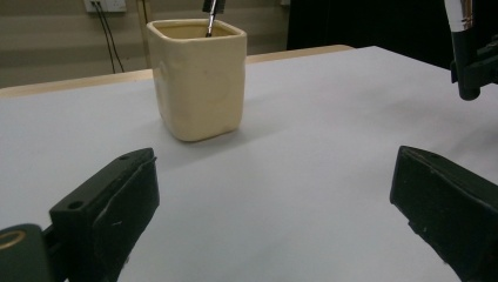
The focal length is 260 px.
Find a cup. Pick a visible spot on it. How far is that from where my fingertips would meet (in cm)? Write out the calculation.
Where the fingertips would meet: at (271, 158), depth ≈ 11.4 cm
Cup: at (197, 80), depth ≈ 23.3 cm
Ahead = object depth − fingertip depth = 23.3 − 11.4 = 11.9 cm
Right of the fingertips ≈ -5.7 cm
Down from the fingertips ≈ -6.3 cm
Straight-line distance = √(ahead² + right² + down²) = √(11.9² + (-5.7)² + (-6.3)²) = 14.6 cm
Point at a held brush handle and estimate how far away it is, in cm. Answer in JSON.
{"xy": [464, 40], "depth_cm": 23.3}
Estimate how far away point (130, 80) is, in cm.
44.4
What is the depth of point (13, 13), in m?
1.018
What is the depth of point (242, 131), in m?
0.302
